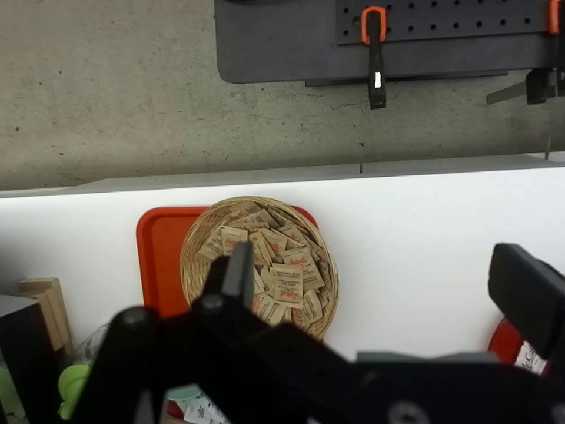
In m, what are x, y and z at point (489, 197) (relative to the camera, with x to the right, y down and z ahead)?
(0.280, -0.020, 0.580)

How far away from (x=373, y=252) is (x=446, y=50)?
28.3 cm

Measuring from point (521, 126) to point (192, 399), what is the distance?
1.32 metres

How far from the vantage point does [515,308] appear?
0.469 ft

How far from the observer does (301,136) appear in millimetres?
1592

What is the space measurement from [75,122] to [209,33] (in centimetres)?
67.9

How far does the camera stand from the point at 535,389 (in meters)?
0.08

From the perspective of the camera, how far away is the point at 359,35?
54.1cm

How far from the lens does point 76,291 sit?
0.74 m

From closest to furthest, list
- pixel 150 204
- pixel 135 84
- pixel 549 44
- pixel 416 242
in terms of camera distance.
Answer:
pixel 549 44 < pixel 416 242 < pixel 150 204 < pixel 135 84

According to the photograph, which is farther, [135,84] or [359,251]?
[135,84]

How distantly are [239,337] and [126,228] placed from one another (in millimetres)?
643

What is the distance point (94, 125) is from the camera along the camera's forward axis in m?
1.77

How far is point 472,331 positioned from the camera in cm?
61.7

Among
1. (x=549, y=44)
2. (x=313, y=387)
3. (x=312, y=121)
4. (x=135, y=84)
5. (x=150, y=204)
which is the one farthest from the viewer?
(x=135, y=84)

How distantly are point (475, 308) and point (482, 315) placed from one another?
0.01 m

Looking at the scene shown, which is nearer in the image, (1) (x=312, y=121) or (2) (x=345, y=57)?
(2) (x=345, y=57)

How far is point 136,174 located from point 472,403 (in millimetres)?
1820

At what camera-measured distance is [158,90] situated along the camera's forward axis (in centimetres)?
168.1

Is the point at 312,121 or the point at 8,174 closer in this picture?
the point at 312,121

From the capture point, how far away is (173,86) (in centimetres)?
166.5

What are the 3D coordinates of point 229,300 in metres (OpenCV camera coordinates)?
(-0.014, 0.024, 0.117)

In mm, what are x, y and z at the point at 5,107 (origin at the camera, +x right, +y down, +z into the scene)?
(-1174, -443, 1846)
